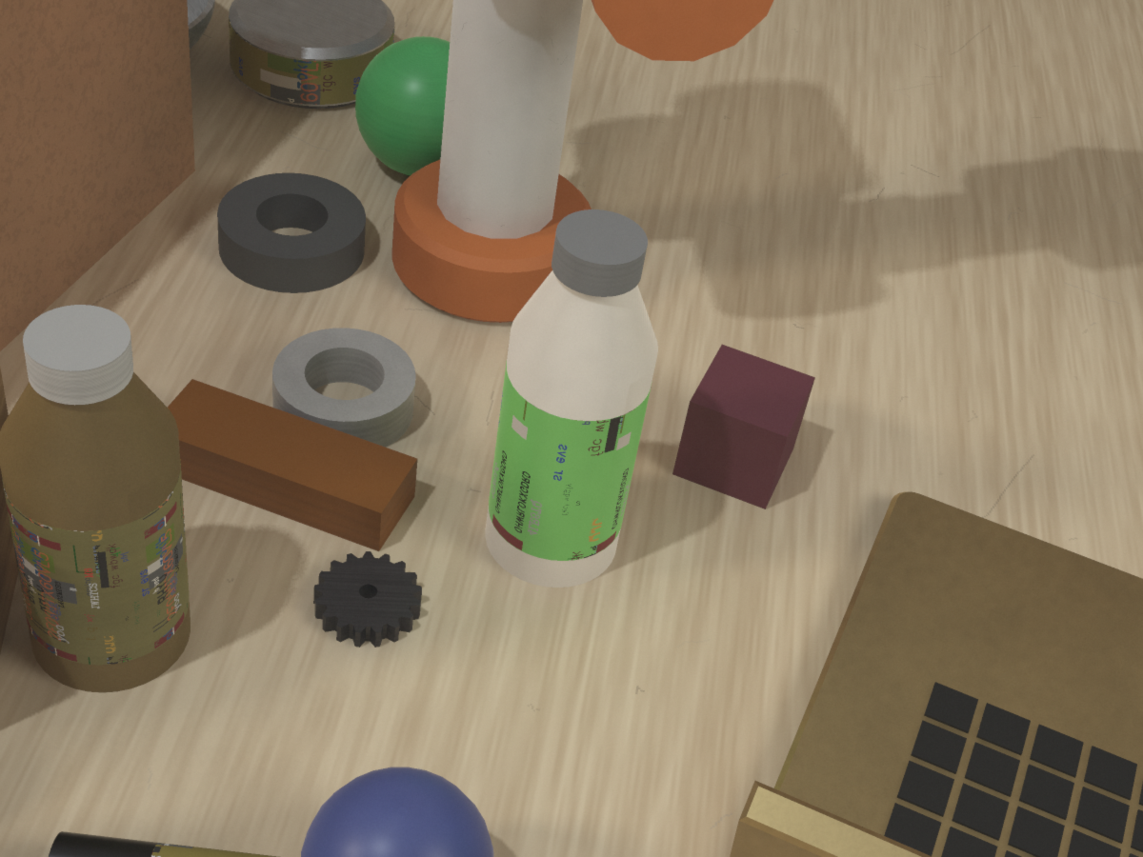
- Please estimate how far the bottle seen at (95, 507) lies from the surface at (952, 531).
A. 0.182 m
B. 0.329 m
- B. 0.329 m
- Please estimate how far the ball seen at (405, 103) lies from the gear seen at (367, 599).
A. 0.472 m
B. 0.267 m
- B. 0.267 m
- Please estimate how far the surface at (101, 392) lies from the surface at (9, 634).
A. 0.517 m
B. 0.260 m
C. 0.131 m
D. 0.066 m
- C. 0.131 m
